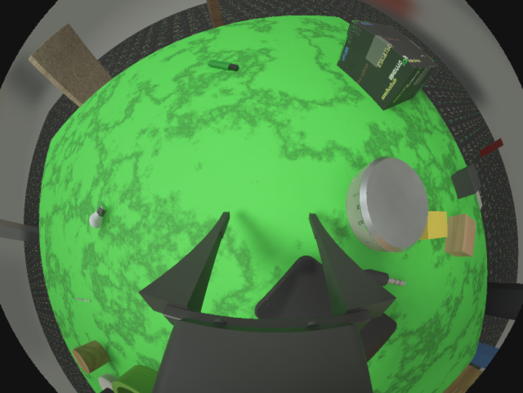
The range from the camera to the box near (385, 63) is 12.5 cm.
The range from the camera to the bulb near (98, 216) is 14.5 cm.
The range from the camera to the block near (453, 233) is 12.0 cm.
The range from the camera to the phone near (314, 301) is 12.5 cm.
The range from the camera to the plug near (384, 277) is 12.0 cm.
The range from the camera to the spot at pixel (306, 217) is 15.0 cm.
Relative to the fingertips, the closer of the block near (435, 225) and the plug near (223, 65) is the block.
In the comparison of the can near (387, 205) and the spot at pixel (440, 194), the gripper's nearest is the can near (387, 205).
